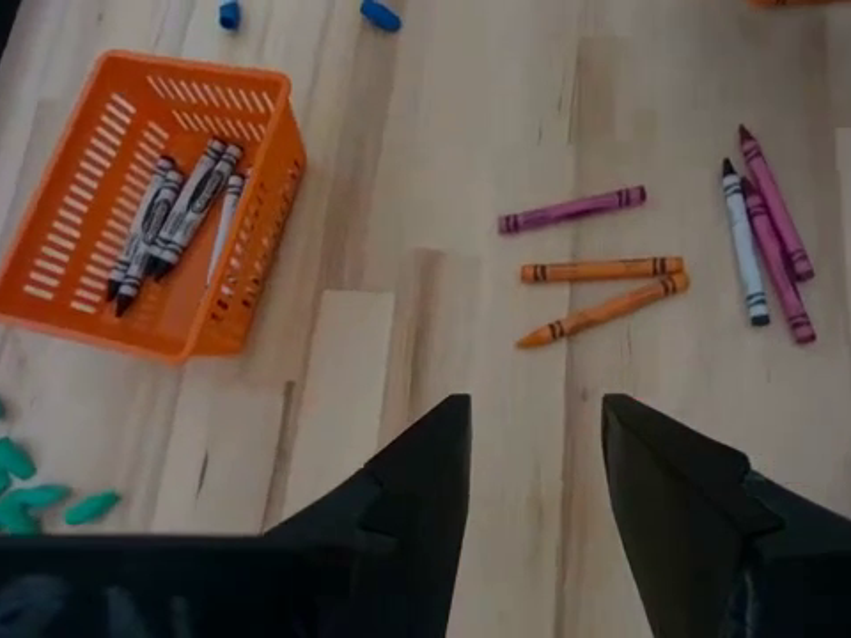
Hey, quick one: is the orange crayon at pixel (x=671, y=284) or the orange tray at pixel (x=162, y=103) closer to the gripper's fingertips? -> the orange crayon
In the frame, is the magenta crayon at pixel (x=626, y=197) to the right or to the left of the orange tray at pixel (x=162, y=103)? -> right
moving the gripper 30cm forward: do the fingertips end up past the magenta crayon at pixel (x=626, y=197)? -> yes
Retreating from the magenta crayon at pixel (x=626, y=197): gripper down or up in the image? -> down
